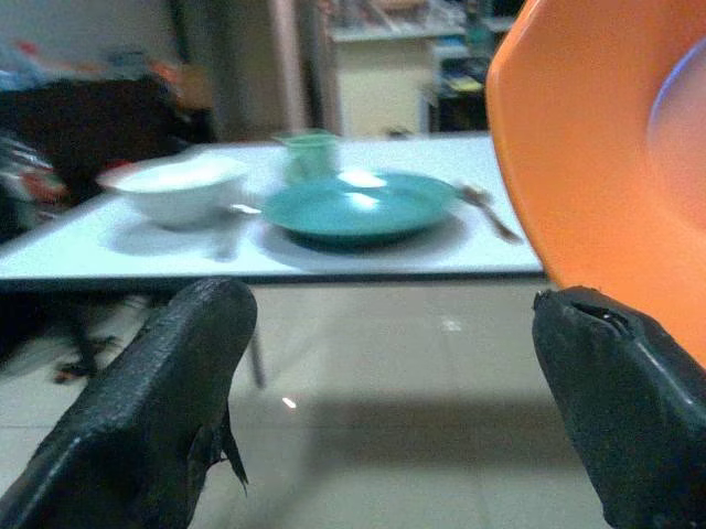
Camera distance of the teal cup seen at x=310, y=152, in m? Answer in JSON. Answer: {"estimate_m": 0.635}
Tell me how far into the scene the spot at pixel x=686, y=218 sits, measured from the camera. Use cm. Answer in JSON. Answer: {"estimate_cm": 16.9}
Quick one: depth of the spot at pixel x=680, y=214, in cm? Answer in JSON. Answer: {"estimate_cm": 17.2}
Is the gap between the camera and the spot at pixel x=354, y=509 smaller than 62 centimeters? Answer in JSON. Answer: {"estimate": false}
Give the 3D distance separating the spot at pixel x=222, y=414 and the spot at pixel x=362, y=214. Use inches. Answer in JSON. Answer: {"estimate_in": 18.2}
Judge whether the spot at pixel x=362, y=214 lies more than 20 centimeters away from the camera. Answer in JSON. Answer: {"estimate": true}
